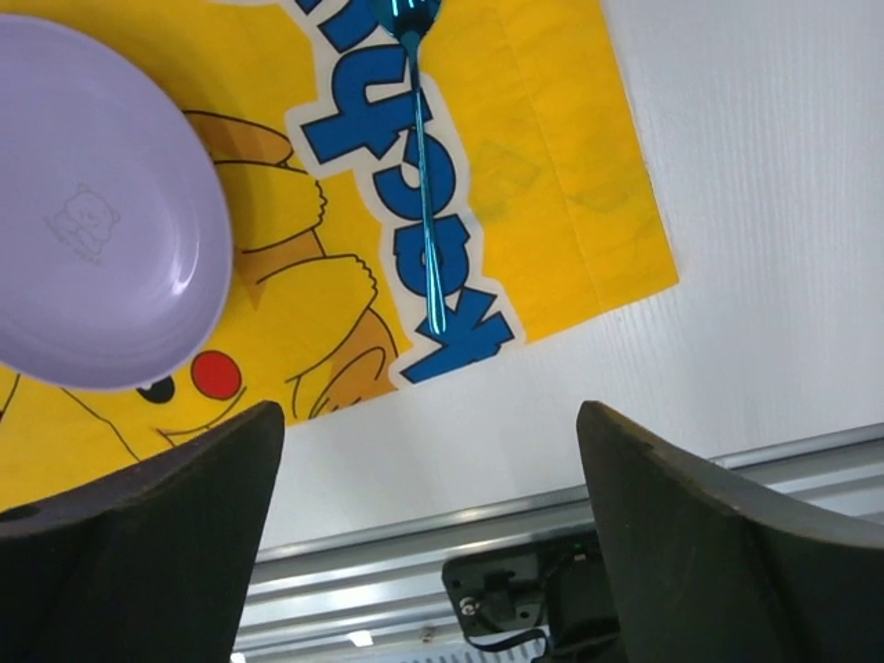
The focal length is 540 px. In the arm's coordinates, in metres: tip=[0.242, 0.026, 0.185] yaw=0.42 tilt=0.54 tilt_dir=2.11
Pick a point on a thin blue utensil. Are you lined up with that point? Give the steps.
Thin blue utensil: at (426, 194)
Spot straight below the gripper: (454, 272)
Gap right in the picture ≈ -0.016 m
Gap up in the picture ≈ 0.045 m
Picture right, in the arm's axes = (cos(yaw), sin(yaw)) = (cos(0.42), sin(0.42)) = (0.913, 0.408)
Picture up, in the arm's axes = (-sin(yaw), cos(yaw)) = (-0.408, 0.913)
Move = gap right × picture right + gap up × picture up = -0.016 × (0.913, 0.408) + 0.045 × (-0.408, 0.913) = (-0.033, 0.035) m
Goal = tip + move = (0.242, 0.026) + (-0.033, 0.035) = (0.209, 0.061) m
Distance to move = √((-0.033)² + 0.035²) = 0.048 m
Lined up (within 0.02 m)? 0.048 ≥ 0.02, so no
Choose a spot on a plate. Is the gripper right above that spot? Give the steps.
Plate: at (97, 221)
Spot straight below the gripper: (454, 272)
Gap right in the picture ≈ -0.208 m
Gap up in the picture ≈ 0.028 m
Picture right, in the arm's axes = (cos(yaw), sin(yaw)) = (cos(0.42), sin(0.42)) = (0.913, 0.408)
Picture up, in the arm's axes = (-sin(yaw), cos(yaw)) = (-0.408, 0.913)
Move = gap right × picture right + gap up × picture up = -0.208 × (0.913, 0.408) + 0.028 × (-0.408, 0.913) = (-0.201, -0.059) m
Goal = tip + move = (0.242, 0.026) + (-0.201, -0.059) = (0.041, -0.033) m
Distance to move = √((-0.201)² + (-0.059)²) = 0.209 m
Lined up (within 0.02 m)? 0.209 ≥ 0.02, so no
